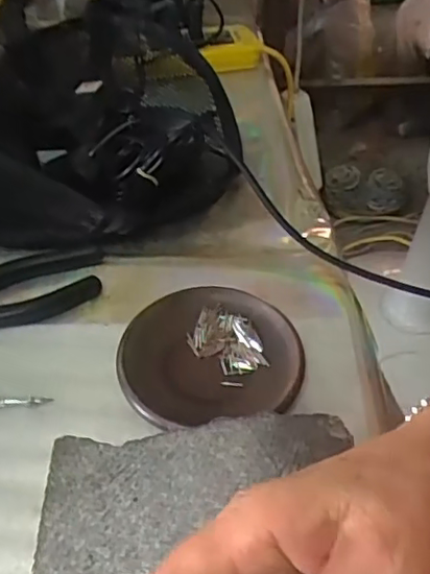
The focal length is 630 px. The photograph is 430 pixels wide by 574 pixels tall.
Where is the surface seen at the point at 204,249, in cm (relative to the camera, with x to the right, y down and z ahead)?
(-0.9, -2.9, 50.3)

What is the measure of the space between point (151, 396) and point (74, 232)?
0.17m

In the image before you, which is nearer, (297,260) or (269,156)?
(297,260)

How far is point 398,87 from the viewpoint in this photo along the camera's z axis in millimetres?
1450

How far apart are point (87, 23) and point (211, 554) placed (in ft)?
1.81

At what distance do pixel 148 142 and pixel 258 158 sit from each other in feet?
0.42

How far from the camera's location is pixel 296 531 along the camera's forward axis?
0.671 feet

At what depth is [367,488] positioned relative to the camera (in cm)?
21.2

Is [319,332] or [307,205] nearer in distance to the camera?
[319,332]

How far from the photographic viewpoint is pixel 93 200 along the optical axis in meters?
0.48

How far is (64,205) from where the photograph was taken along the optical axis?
487 mm

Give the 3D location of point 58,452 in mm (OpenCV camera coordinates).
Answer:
(-76, 80, 299)

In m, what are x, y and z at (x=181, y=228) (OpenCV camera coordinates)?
(-0.028, -0.048, 0.513)

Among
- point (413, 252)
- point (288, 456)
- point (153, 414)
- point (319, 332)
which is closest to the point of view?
point (288, 456)

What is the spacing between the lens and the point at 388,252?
126.0 centimetres

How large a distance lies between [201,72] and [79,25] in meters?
0.13

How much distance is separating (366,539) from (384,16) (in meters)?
2.08

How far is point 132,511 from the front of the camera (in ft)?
0.92

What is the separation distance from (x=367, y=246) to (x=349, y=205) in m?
0.11

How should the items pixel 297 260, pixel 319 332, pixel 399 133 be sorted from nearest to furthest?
pixel 319 332 < pixel 297 260 < pixel 399 133

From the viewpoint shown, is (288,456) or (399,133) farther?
(399,133)

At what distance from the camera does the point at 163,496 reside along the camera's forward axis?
28.5 cm

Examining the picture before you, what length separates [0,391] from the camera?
15.27 inches
